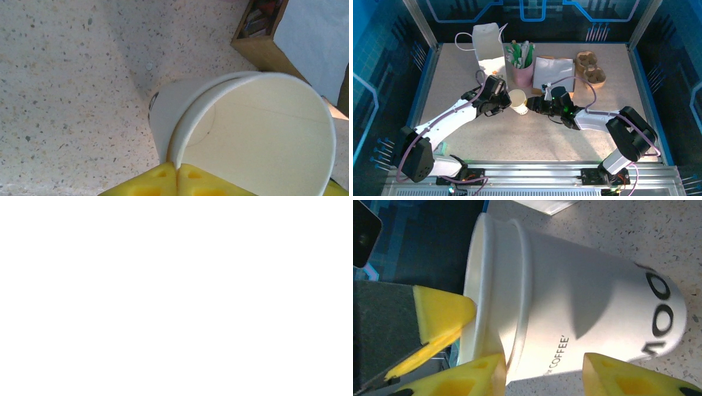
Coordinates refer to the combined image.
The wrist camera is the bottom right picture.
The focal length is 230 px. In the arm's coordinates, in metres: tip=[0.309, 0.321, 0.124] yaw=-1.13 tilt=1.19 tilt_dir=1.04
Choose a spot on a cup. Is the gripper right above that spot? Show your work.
Cup: pixel (587, 306)
Spot straight below the gripper: (681, 369)
Gap right in the picture ≈ 0.010 m (measured in the arm's xy plane; from this camera angle, the point appears left of the landing spot)
Gap up in the picture ≈ 0.024 m
Picture right, in the arm's axes = (cos(yaw), sin(yaw)) = (cos(-1.13), sin(-1.13)) = (0.427, -0.904)
Picture up, in the arm's axes = (-sin(yaw), cos(yaw)) = (0.904, 0.427)
Move = gap right × picture right + gap up × picture up = 0.010 × (0.427, -0.904) + 0.024 × (0.904, 0.427) = (0.026, 0.001) m
New position = tip + move = (0.309, 0.321) + (0.026, 0.001) = (0.335, 0.322) m
Length of the move = √(0.026² + 0.001²) = 0.026 m
Lined up (within 0.02 m)? 0.026 ≥ 0.02, so no
